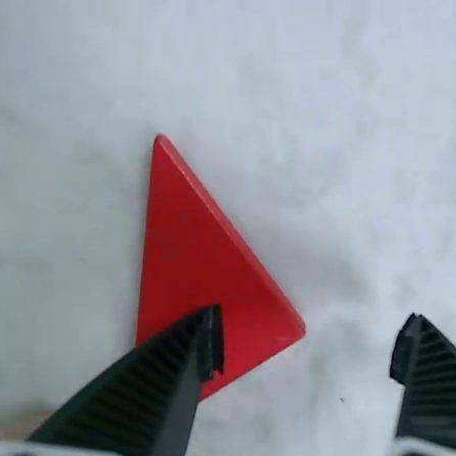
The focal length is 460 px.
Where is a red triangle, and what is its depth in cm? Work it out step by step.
Pixel: (199, 262)
Edges: (139, 304), (236, 231)
Size in the image = √((236 - 139)² + (304 - 231)²) = 121 px
Real size ≈ 3.7 cm
Depth = focal length · real size / size in the image = 460 · 3.7 / 121 = 14.1 cm
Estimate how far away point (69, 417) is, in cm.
8.6
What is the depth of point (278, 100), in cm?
12.7
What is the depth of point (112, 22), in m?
0.124
